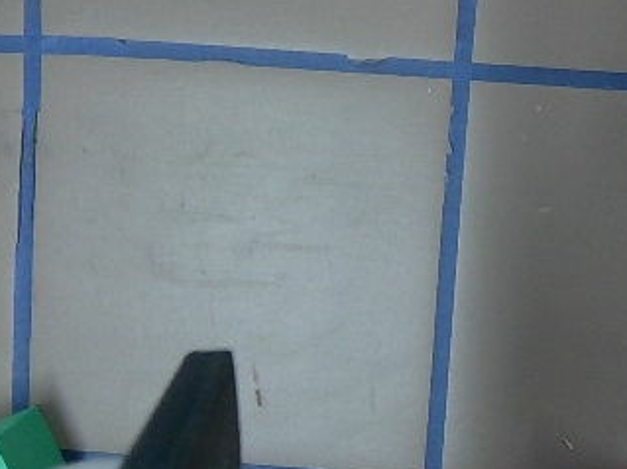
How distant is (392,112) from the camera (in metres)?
0.50

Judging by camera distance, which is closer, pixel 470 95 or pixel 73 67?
pixel 470 95

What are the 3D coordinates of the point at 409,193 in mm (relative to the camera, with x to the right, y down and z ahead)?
(53, -23, 507)

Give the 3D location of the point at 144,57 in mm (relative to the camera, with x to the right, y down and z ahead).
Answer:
(-93, -98, 518)

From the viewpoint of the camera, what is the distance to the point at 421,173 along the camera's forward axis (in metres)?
0.50

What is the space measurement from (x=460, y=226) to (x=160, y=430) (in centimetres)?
39.4

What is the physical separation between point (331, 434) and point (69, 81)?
24.7cm

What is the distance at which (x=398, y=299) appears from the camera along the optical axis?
0.52 m

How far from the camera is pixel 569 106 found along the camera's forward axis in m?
0.48

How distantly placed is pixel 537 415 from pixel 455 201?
0.13m

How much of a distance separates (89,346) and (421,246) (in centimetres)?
19.9

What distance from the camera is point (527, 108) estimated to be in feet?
1.60

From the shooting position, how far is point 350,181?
511 millimetres

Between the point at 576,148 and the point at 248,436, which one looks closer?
the point at 576,148

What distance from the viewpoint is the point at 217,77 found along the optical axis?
0.51 meters

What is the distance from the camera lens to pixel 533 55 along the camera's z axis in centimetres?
48.0

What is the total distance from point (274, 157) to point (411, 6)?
11.3cm

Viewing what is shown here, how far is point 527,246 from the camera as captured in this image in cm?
50.0

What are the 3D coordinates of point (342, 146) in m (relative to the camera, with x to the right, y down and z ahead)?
(0.016, -0.049, 0.508)

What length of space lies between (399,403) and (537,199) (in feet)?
0.46

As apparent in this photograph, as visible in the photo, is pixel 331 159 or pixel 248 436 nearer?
pixel 331 159
